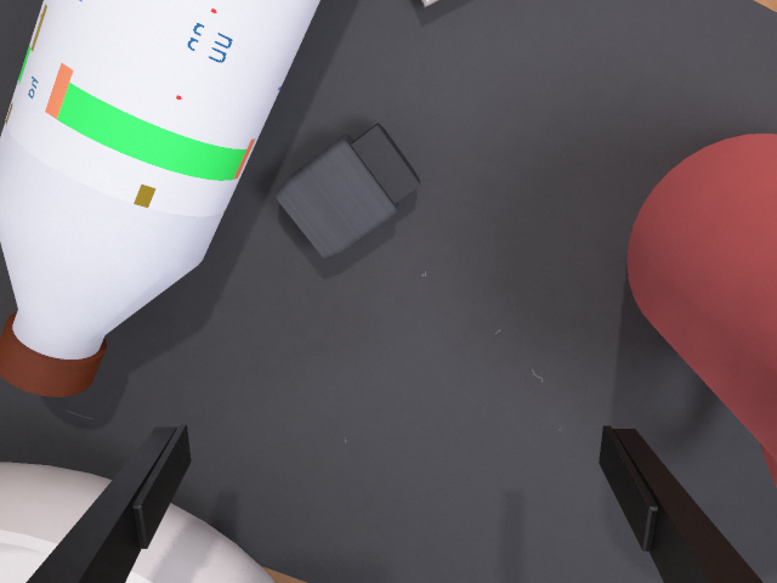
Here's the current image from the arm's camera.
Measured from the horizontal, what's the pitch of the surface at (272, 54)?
65 degrees

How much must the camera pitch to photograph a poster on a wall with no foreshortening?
70 degrees

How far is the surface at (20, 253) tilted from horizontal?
33 degrees

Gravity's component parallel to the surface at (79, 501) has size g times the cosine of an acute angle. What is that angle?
8 degrees

